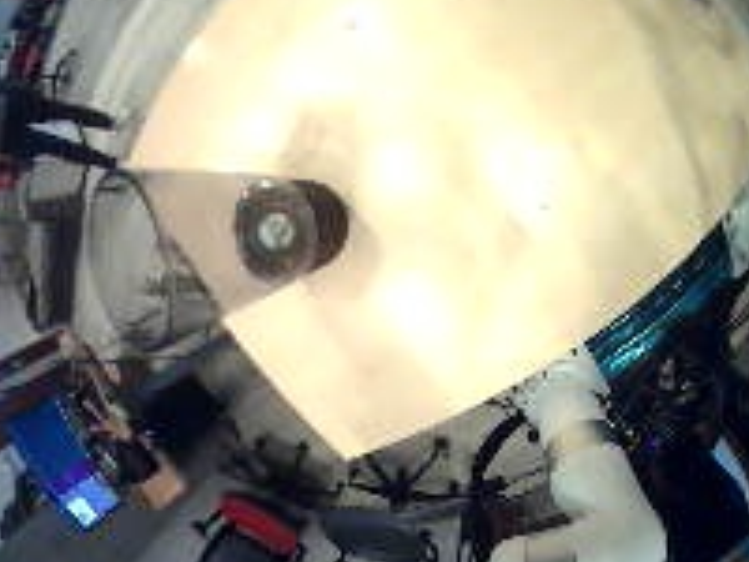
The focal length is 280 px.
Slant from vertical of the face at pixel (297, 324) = 90 degrees
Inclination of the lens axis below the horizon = 69 degrees
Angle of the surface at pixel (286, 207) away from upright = 2 degrees
